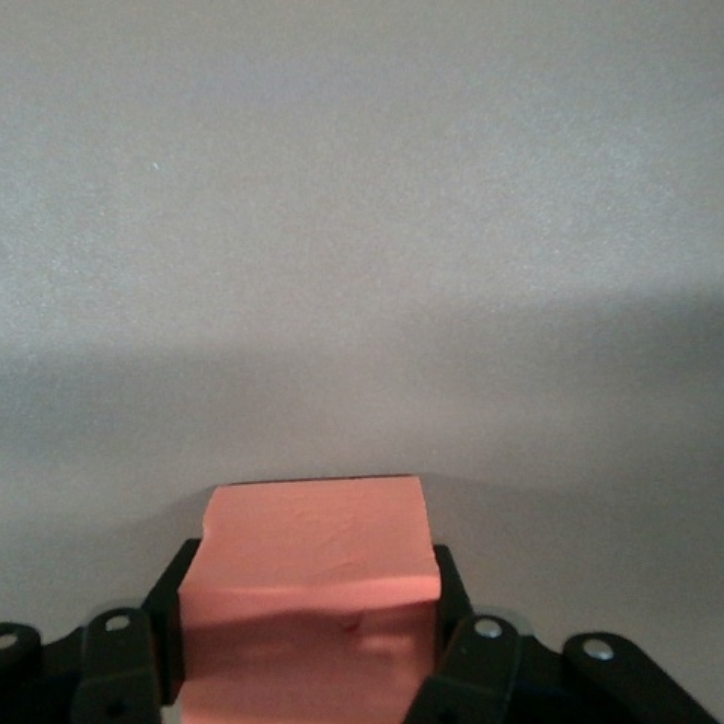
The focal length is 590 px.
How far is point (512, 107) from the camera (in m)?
0.169
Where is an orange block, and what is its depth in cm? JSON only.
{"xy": [309, 592], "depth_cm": 12.0}
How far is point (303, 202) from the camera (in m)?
0.172
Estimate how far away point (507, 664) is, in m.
0.103
